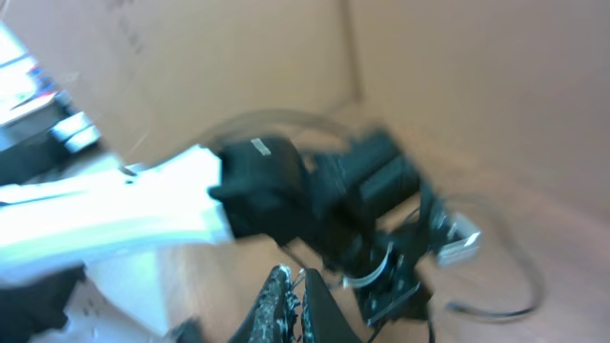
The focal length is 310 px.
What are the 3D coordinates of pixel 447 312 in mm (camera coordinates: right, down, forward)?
(247, 242, 522)

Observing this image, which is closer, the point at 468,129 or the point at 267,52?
the point at 468,129

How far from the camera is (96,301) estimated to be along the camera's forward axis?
0.32 m

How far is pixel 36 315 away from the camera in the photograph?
25.5 centimetres

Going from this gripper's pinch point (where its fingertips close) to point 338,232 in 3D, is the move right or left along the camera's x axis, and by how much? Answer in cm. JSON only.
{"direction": "right", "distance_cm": 3.1}

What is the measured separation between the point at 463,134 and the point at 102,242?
797mm

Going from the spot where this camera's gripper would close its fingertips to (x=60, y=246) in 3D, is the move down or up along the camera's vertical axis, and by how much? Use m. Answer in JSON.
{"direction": "down", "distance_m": 0.020}

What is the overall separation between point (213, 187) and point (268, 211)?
41mm

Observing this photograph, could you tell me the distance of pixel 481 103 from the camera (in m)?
0.68

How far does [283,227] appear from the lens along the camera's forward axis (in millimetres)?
227

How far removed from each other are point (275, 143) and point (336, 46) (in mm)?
851

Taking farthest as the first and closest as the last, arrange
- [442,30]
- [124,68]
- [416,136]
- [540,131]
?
[416,136], [124,68], [442,30], [540,131]

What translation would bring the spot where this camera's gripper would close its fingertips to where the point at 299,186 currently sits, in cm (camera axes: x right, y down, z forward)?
(-0.2, -2.3, 12.9)

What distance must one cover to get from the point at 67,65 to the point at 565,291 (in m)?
1.04

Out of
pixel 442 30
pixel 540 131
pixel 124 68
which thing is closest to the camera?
pixel 540 131

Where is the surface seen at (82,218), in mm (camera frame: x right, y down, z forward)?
(-154, 34, 215)

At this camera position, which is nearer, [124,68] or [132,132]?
[124,68]

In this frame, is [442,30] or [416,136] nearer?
[442,30]

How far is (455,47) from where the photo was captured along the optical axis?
66.7 centimetres

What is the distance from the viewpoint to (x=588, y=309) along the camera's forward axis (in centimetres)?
46.9

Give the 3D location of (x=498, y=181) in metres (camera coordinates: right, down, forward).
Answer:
(0.435, 0.026, 0.683)

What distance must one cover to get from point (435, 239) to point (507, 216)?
0.45 metres

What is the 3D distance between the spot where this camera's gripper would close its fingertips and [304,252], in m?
0.62

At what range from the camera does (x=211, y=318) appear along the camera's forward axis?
2.110 ft

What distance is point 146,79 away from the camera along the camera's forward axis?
758 millimetres

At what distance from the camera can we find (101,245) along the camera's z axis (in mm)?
225

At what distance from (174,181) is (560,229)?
2.209 feet
